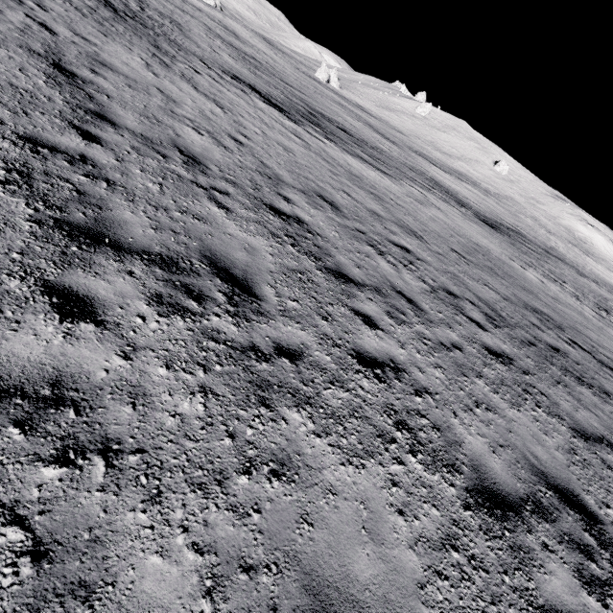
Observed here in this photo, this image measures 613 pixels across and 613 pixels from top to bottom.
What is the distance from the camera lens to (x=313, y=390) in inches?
143

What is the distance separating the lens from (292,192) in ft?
27.5

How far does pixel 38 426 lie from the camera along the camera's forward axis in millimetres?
2159

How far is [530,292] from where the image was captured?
13.8 metres

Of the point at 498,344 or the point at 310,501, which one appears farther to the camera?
the point at 498,344

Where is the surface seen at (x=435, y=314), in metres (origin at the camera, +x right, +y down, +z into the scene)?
(2.93, 0.17, 6.99)

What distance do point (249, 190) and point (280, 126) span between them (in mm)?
9256

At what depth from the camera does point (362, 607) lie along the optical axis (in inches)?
91.2

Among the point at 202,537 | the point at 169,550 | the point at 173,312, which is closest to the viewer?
the point at 169,550

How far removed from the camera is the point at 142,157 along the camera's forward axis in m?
5.74

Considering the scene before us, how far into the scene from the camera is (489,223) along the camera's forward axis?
2731 cm

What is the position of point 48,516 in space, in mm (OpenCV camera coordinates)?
(-1571, 1278, 1869)

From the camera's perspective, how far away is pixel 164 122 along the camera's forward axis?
7618 mm

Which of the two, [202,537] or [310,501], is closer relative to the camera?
[202,537]

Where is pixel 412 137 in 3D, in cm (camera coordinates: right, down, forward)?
(2102, -3365, 6109)

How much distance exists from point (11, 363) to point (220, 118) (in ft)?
34.3

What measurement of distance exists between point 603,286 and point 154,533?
5015 cm

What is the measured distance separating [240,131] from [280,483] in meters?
10.8

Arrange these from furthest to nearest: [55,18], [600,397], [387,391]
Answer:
[55,18] → [600,397] → [387,391]

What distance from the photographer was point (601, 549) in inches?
158

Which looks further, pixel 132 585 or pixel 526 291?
pixel 526 291

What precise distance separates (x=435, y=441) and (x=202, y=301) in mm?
3474

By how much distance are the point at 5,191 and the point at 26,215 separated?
1.53 ft
